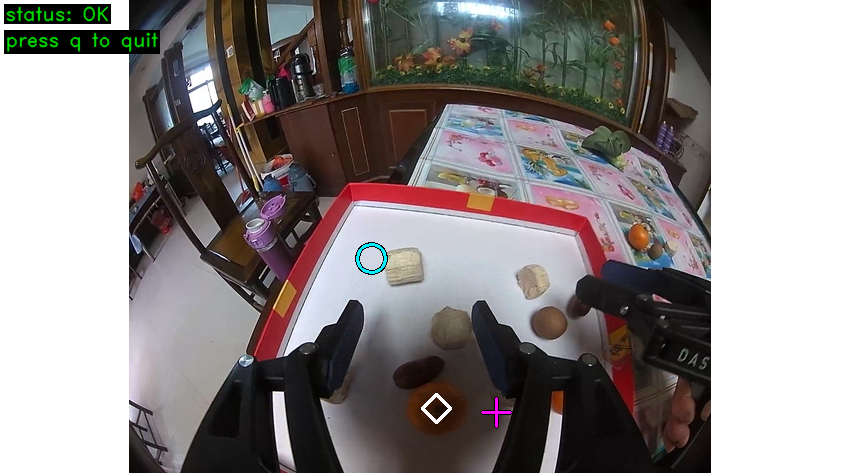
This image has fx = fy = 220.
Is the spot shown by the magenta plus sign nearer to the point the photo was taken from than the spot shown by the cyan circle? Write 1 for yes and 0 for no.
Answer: 1
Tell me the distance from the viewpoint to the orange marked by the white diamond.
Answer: 0.089 m
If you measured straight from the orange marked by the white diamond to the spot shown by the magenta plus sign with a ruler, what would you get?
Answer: 0.050 m
